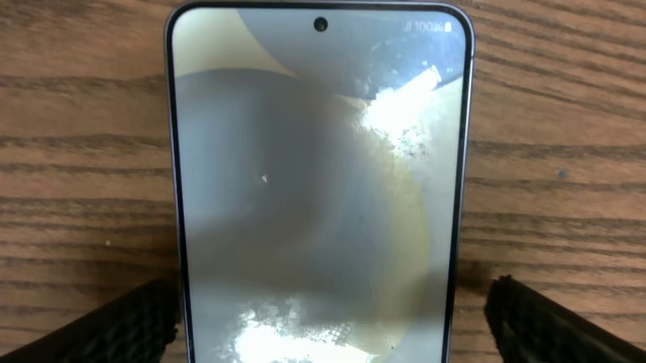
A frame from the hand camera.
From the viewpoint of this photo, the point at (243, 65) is 8.0 centimetres away.
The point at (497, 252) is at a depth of 9.9 centimetres.
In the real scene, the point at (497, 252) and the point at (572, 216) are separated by 2.5 centimetres, point to point.
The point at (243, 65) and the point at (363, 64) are 3.0 centimetres apart.
